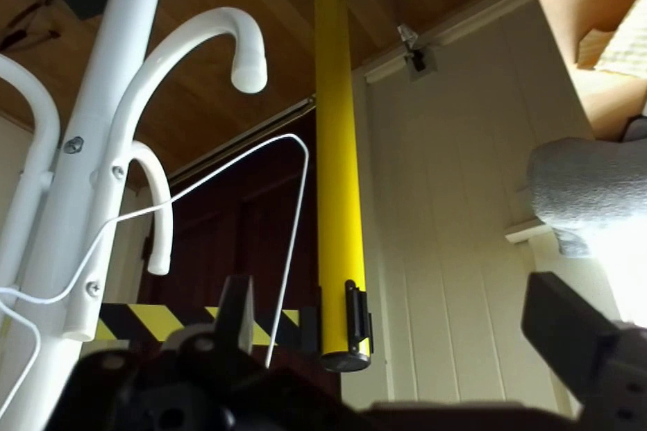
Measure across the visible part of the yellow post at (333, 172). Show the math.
Real span ≈ 6.3 cm
Edge pixels: (317, 173), (357, 172)
Span in the image = √((357 − 317)² + (173 − 172)²) = 40 px
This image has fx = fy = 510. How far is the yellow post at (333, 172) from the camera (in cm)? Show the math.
Depth = focal length × real span ÷ span in the image = 510 × 6.3 ÷ 40 = 80.3 cm
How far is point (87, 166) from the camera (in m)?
0.334
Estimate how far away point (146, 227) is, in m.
2.059
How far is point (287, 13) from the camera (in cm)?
146.3
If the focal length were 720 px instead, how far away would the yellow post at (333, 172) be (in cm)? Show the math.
Depth = focal length × real span ÷ span in the image = 720 × 6.3 ÷ 40 = 113.4 cm
